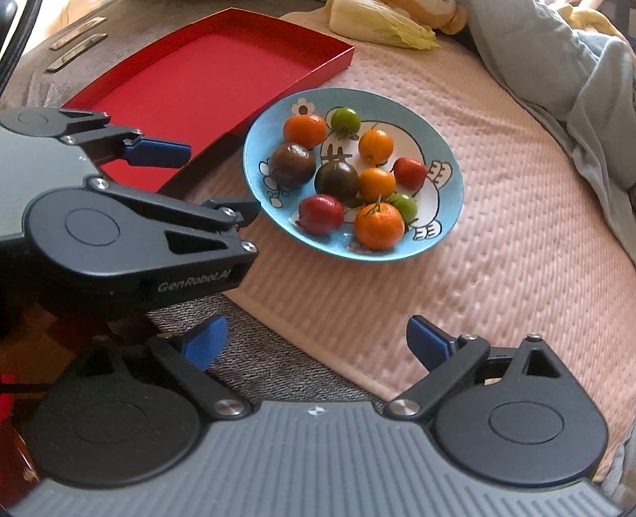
| closer: the point at (261,390) or the pink blanket at (516,247) | The point at (261,390) |
| closer: the point at (262,199) or the point at (205,270) | The point at (205,270) |
| closer: the point at (209,102) or the point at (76,139) | The point at (76,139) |
| closer: the point at (532,341) or the point at (316,432) | The point at (316,432) |
| distance from the point at (205,270) to the pink blanket at (516,247) | 29.5 centimetres |
| d(the point at (76,139), the point at (316,432)) | 14.4 centimetres |
| range the point at (209,102) to the point at (532,341) | 35.2 centimetres |
